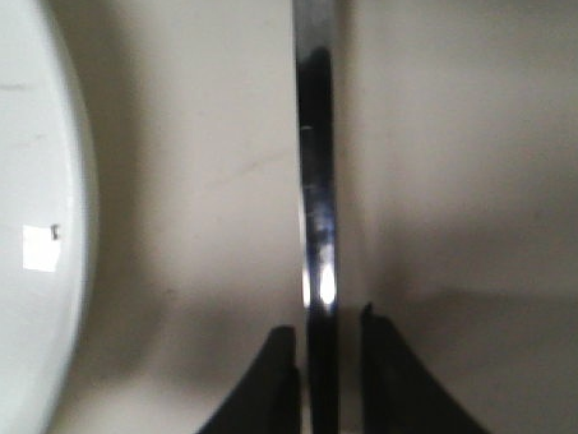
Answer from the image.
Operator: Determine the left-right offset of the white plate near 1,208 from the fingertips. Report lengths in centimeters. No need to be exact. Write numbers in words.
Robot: Left seven centimetres
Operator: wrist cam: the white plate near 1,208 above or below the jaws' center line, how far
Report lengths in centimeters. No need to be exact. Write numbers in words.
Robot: Up two centimetres
